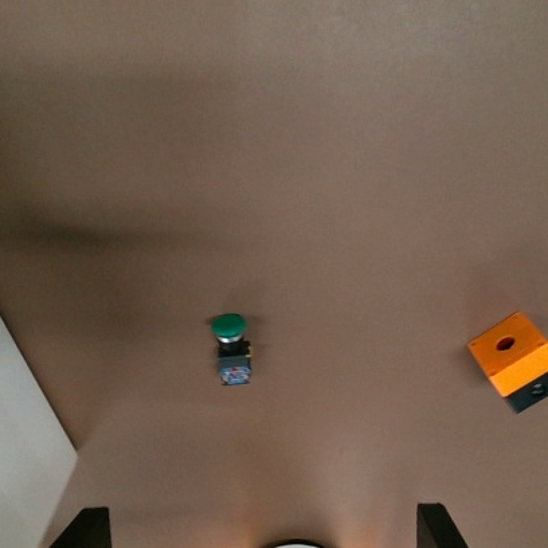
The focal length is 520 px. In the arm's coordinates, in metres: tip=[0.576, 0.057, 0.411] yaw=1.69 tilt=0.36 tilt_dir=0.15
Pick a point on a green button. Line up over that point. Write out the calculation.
Green button: pixel (229, 325)
Going straight down, the gripper lands at: (277, 196)
Error right in the image ~ -0.058 m
Error up in the image ~ -0.138 m
Image right, in the arm's axes = (cos(yaw), sin(yaw)) = (cos(1.69), sin(1.69)) = (-0.119, 0.993)
Image up, in the arm's axes = (-sin(yaw), cos(yaw)) = (-0.993, -0.119)
Move = error right * image right + error up * image up = -0.058 * (-0.119, 0.993) + (-0.138) * (-0.993, -0.119) = (0.144, -0.041) m
Goal = tip + move = (0.576, 0.057) + (0.144, -0.041) = (0.720, 0.016) m
Distance to move = sqrt(0.144**2 + (-0.041)**2) = 0.150 m
Already lined up (within 0.02 m)? 0.150 >= 0.02, so no
